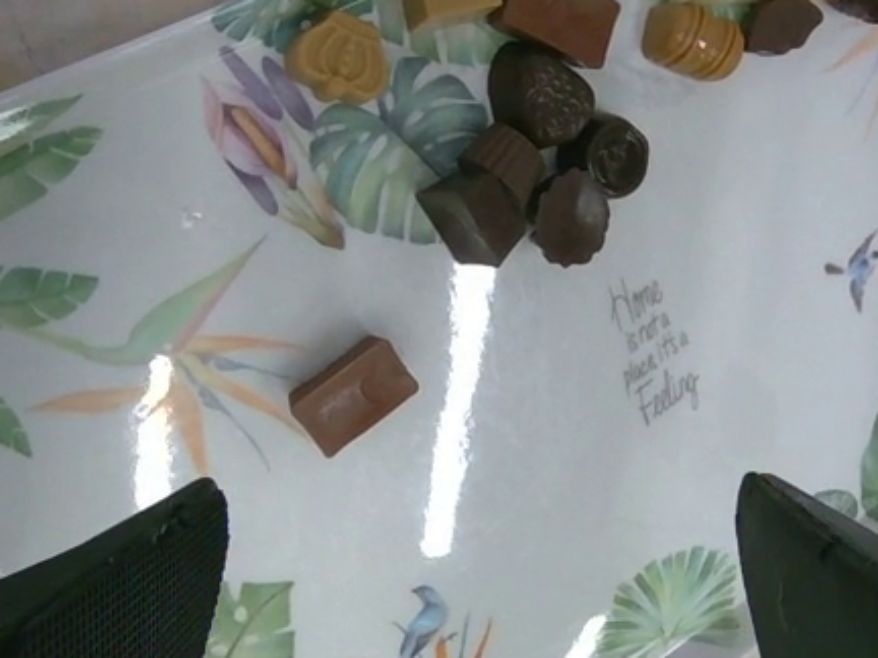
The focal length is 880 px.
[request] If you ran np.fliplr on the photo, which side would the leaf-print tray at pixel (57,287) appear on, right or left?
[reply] right
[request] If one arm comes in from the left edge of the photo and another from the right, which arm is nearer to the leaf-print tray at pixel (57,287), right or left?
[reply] left
